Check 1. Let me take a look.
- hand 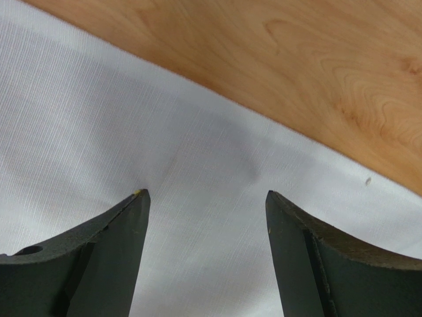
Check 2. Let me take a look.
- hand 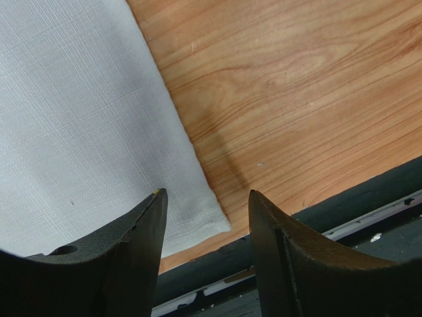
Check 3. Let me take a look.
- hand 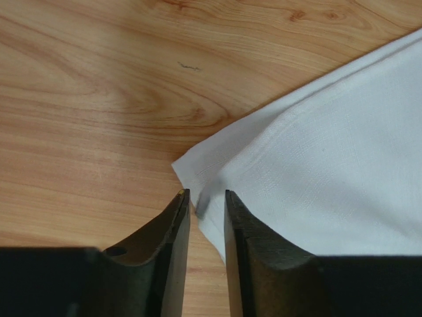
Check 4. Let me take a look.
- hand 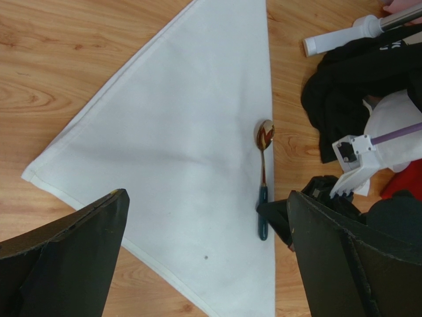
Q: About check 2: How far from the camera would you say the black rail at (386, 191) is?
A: Roughly 18 cm.
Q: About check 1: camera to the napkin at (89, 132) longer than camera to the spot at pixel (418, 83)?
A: No.
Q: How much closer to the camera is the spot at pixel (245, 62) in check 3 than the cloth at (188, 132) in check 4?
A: 23 cm.
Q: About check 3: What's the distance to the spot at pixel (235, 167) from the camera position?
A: Roughly 19 cm.
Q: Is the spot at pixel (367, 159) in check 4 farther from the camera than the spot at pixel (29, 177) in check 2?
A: Yes.
